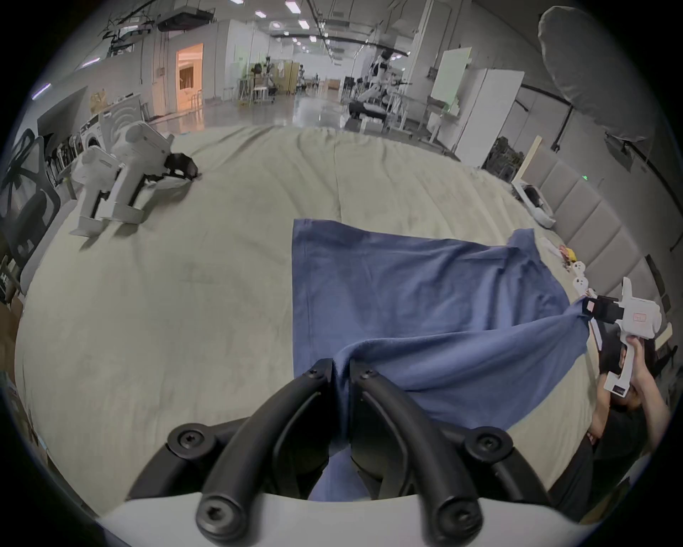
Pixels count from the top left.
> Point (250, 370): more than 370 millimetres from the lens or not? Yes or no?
No.
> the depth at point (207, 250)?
About 21.9 centimetres.
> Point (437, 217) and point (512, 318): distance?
About 22.9 centimetres.
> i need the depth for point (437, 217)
About 35.7 centimetres.
